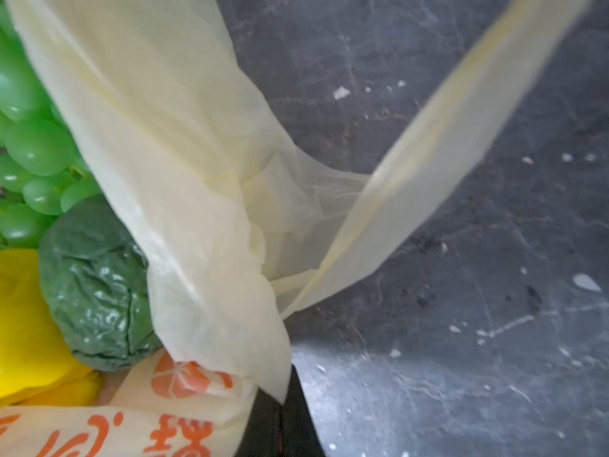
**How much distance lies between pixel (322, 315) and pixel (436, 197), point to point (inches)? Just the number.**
2.8

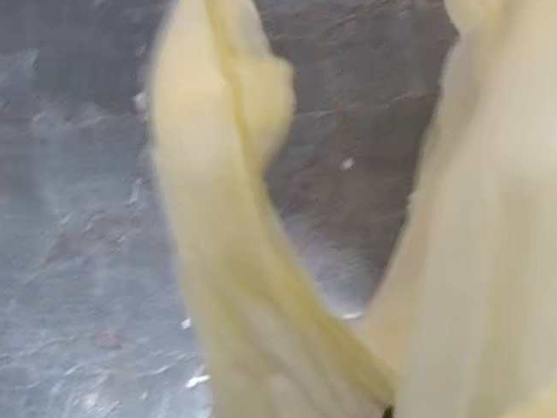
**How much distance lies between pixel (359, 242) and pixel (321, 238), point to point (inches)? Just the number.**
0.4

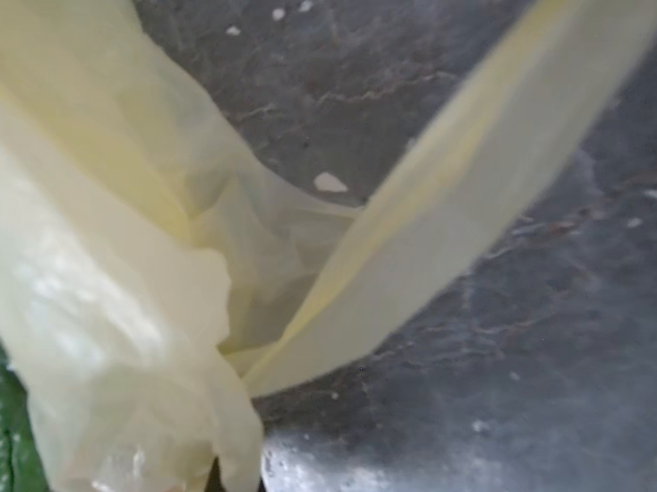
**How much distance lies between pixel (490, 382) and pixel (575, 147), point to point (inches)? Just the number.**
2.3

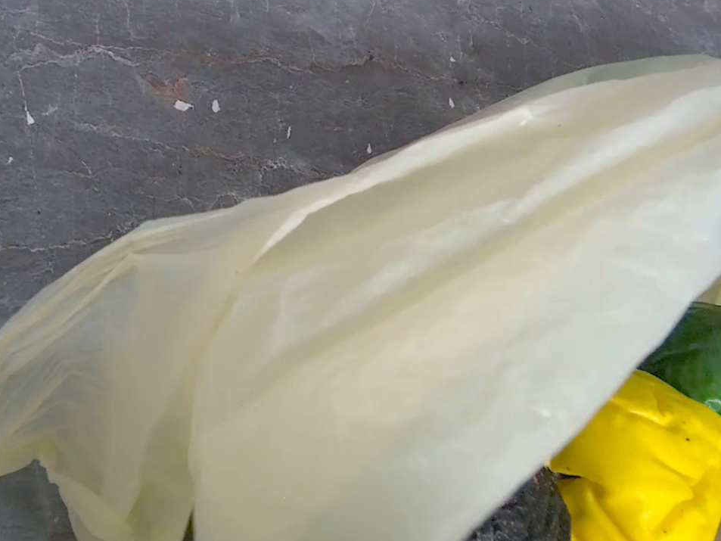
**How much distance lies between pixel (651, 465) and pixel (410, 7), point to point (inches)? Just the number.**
8.2

